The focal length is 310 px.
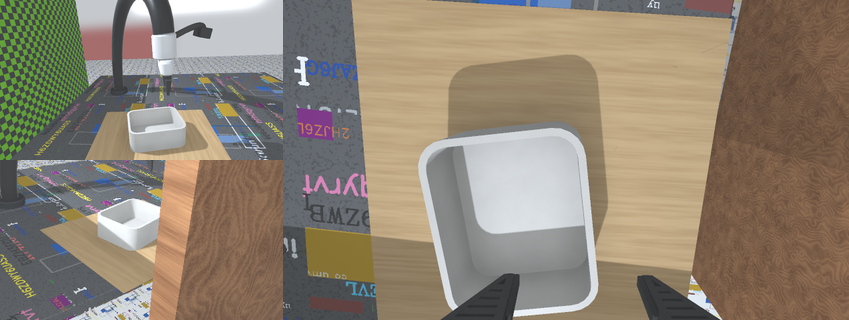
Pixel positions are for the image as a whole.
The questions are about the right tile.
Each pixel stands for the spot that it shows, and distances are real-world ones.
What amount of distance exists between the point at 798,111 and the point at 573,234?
1.938 feet

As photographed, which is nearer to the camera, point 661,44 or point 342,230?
point 661,44

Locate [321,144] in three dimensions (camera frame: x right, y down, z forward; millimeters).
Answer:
(-246, -16, 308)

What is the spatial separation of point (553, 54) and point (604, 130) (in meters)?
0.087

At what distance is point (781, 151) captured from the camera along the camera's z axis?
0.666m

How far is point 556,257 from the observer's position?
32.8 centimetres

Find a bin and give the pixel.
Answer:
[513, 214]

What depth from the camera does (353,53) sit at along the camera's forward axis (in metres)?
0.289

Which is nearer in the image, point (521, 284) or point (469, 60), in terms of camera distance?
point (469, 60)

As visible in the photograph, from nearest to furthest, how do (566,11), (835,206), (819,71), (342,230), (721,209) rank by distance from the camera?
(566,11)
(342,230)
(835,206)
(819,71)
(721,209)

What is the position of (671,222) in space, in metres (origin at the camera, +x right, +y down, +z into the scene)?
(0.111, 0.066, 0.323)

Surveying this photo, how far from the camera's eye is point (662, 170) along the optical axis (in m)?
0.311

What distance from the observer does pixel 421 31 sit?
11.19 inches

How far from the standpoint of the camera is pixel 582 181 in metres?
0.250

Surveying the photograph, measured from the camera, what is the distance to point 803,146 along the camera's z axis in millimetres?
607

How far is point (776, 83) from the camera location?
708 millimetres

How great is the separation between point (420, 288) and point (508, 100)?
23.2 cm

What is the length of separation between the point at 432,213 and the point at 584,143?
0.499ft
